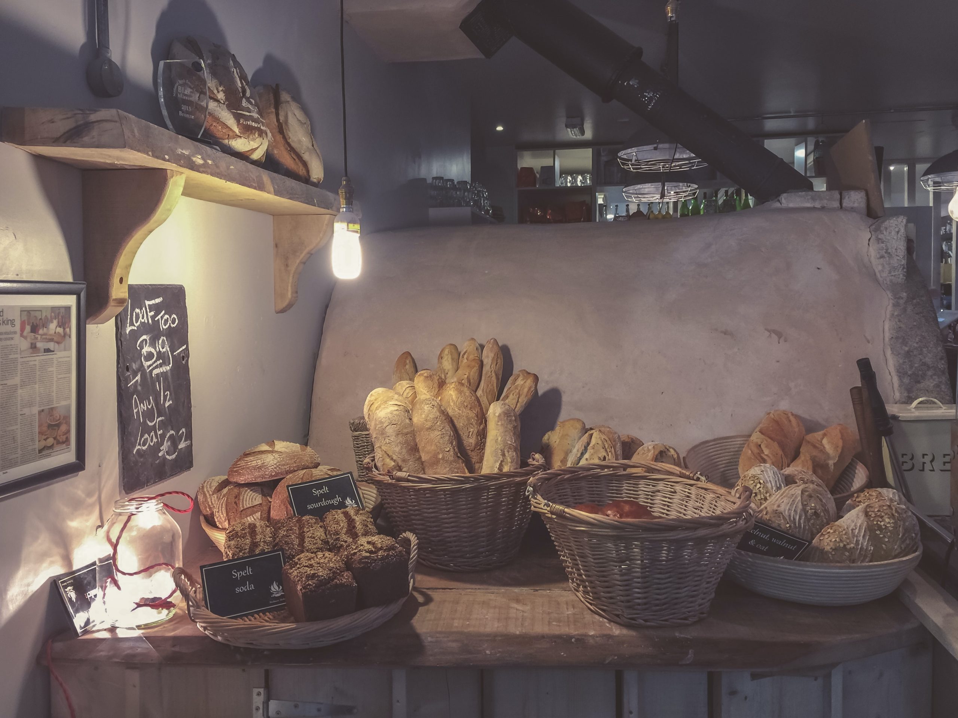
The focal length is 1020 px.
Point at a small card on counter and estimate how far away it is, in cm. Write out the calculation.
Pixel: (244, 585)
Edge pixels: (203, 592), (281, 577)
Size in pixels = sqrt((281 - 203)^2 + (592 - 577)^2) = 79 px
Actual size: about 14.3 cm
Distance from the camera = focal length * actual size / size in pixels = 1020 * 14.3 / 79 = 184.6 cm
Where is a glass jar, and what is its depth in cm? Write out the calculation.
Pixel: (140, 563)
Edge pixels: (135, 627), (145, 498)
Size in pixels = sqrt((145 - 135)^2 + (627 - 498)^2) = 129 px
Actual size: about 23.7 cm
Distance from the camera = focal length * actual size / size in pixels = 1020 * 23.7 / 129 = 187.4 cm
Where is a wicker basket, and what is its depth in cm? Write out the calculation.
Pixel: (283, 621)
Edge pixels: (191, 619), (397, 612)
Size in pixels = sqrt((397 - 191)^2 + (619 - 612)^2) = 206 px
Actual size: about 35.1 cm
Distance from the camera = focal length * actual size / size in pixels = 1020 * 35.1 / 206 = 173.8 cm
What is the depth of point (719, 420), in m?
2.686
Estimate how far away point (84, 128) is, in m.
1.594
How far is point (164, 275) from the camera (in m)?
2.107
